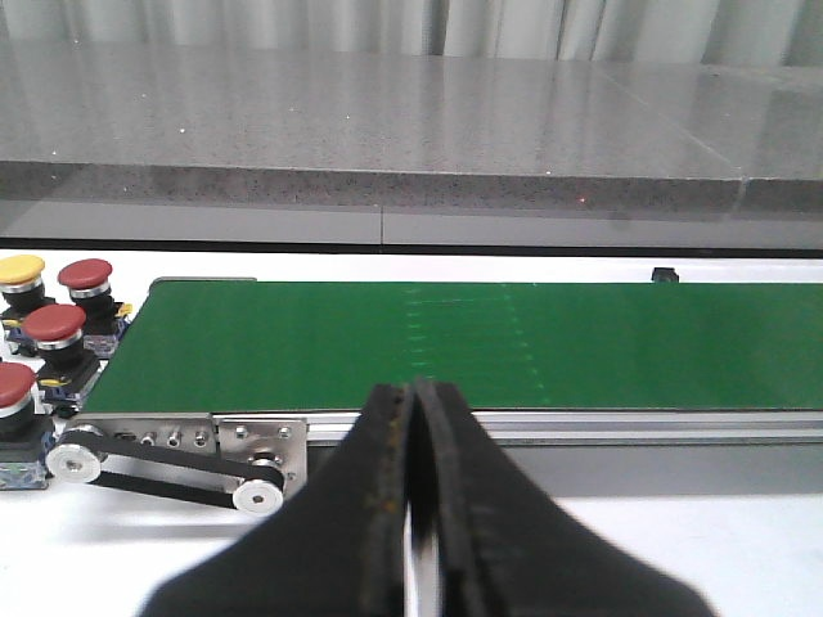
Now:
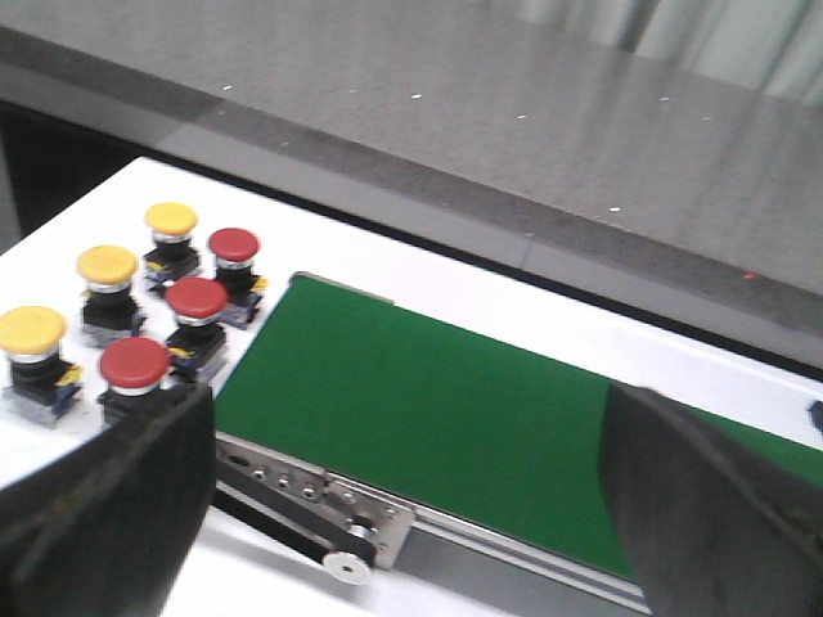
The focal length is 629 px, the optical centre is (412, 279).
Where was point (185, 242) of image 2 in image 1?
[38, 289]
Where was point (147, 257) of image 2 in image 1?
[2, 317]
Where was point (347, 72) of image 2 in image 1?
[172, 118]
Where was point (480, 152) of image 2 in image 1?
[313, 150]
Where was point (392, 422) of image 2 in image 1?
[271, 364]
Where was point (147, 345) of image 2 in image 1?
[7, 367]
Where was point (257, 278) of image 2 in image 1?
[121, 304]
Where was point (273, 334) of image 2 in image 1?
[140, 332]
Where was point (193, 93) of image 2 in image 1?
[20, 167]
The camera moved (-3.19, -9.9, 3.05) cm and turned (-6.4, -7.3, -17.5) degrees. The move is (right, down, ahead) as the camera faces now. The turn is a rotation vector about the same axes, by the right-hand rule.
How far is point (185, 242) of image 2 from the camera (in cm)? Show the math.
Match in image 1: (38, 289)
Lens distortion: small
Without the rotation = (38, 289) rotated by (6.4, 7.3, 17.5) degrees = (158, 125)
Disparity in y = 125 - 242 = -117 px
Pixels from centre = 125 - 279 = -154 px
Depth = (focal length * move down - pixels from centre * move ahead) / disparity = (629 * (-9.9) - (-154) * 3.05) / (-117) = (-6227.1 - (-469.7)) / (-117) = -5757.4 / (-117) = 49.2 cm
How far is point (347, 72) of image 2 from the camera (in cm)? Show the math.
Match in image 1: (172, 118)
Lens distortion: small
Without the rotation = (172, 118) rotated by (6.4, 7.3, 17.5) degrees = (321, -6)
Disparity in y = -6 - 72 = -78 px
Pixels from centre = -6 - 279 = -285 px
Depth = (focal length * move down - pixels from centre * move ahead) / disparity = (629 * (-9.9) - (-285) * 3.05) / (-78) = (-6227.1 - (-869.25)) / (-78) = -5357.85 / (-78) = 68.7 cm
